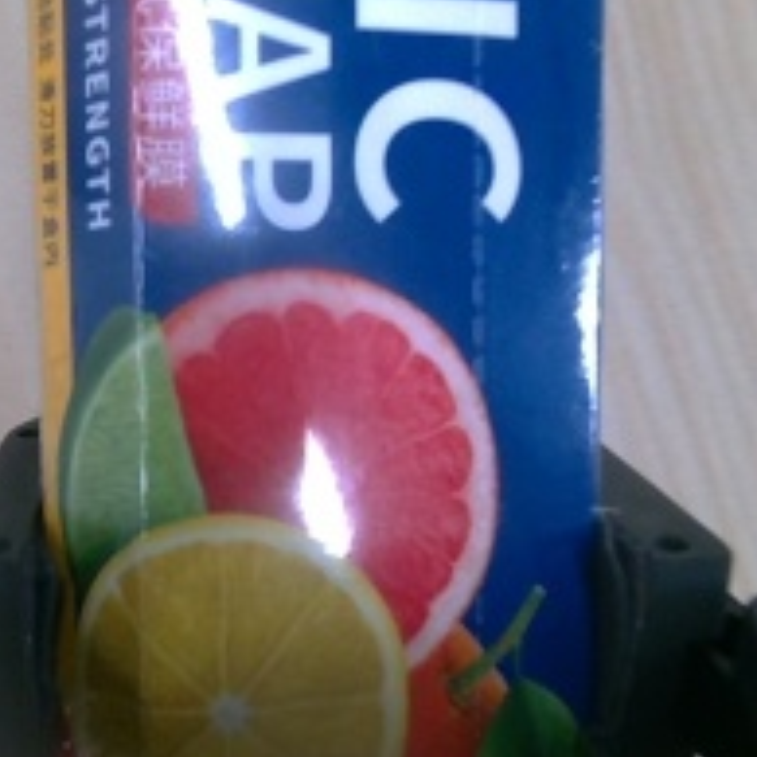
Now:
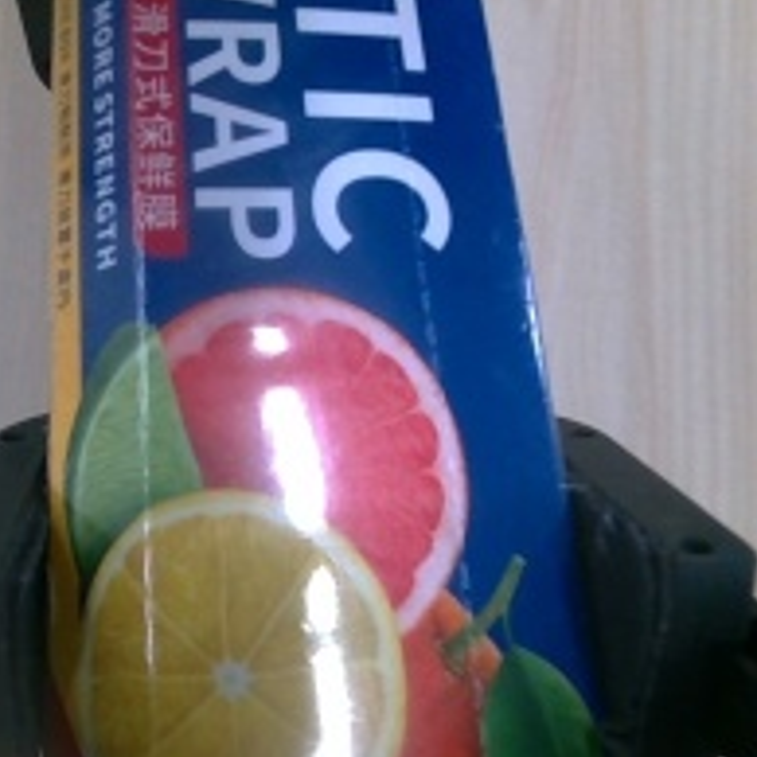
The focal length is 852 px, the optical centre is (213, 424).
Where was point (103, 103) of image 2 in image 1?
moved
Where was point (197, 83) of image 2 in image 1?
moved
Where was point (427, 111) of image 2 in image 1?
moved
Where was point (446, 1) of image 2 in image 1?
moved
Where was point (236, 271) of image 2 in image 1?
moved
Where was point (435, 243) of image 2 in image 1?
moved
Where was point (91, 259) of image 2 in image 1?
moved
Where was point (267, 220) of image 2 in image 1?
moved
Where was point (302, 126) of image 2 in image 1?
moved
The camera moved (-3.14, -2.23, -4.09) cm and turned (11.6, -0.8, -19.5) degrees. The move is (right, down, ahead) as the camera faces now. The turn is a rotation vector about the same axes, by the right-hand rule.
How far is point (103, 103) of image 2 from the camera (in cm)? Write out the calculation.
Same point in image 1: it moved, so can't triangulate
Estimated depth ≈ 8.1 cm
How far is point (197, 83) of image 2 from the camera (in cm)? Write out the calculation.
Same point in image 1: it moved, so can't triangulate
Estimated depth ≈ 8.1 cm
